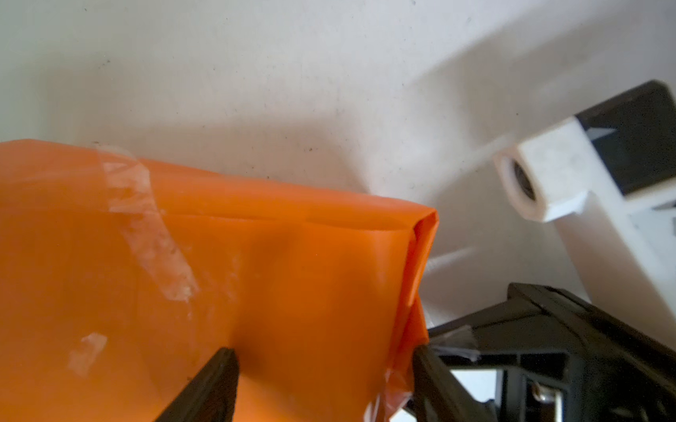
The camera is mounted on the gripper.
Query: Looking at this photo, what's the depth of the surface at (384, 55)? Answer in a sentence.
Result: The surface at (384, 55) appears at a camera distance of 6.0 in.
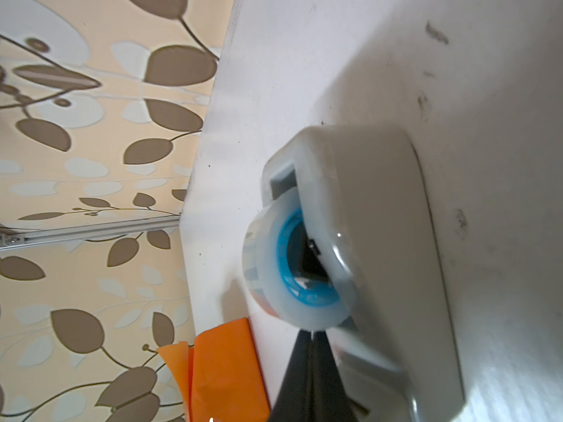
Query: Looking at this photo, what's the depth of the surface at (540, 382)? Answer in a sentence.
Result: The surface at (540, 382) appears at a camera distance of 2.6 in.
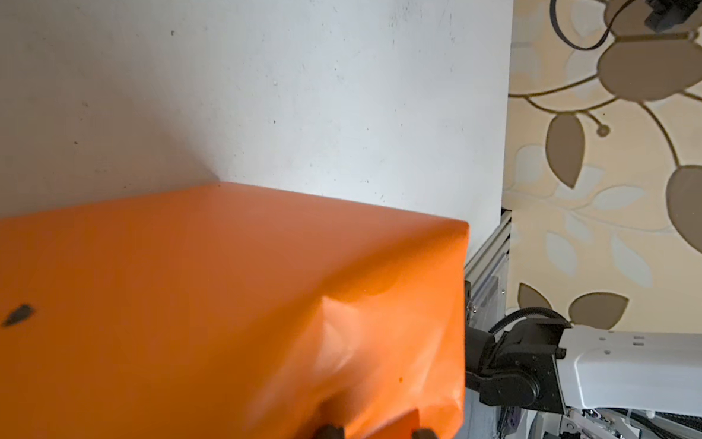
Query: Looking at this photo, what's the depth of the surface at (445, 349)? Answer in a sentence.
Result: The surface at (445, 349) appears at a camera distance of 4.8 in.
